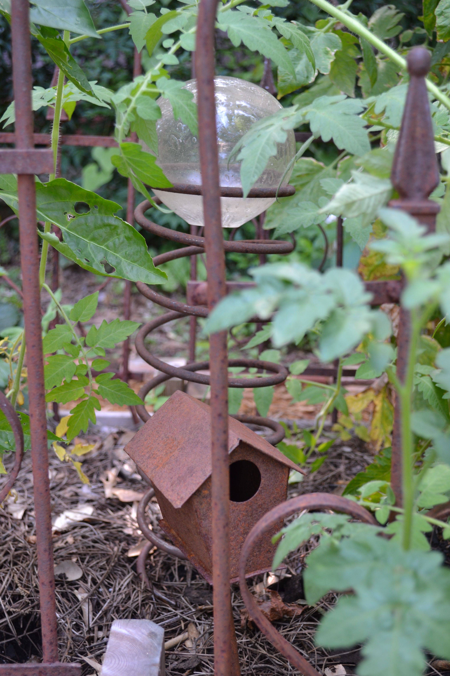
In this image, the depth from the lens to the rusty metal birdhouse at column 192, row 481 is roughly 830 millimetres.
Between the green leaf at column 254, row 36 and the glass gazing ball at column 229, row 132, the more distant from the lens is the glass gazing ball.
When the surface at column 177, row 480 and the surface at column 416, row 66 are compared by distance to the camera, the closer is the surface at column 416, row 66.
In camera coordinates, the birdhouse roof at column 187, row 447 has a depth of 860 millimetres.
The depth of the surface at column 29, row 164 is 707 millimetres.
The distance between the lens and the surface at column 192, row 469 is 838 millimetres.
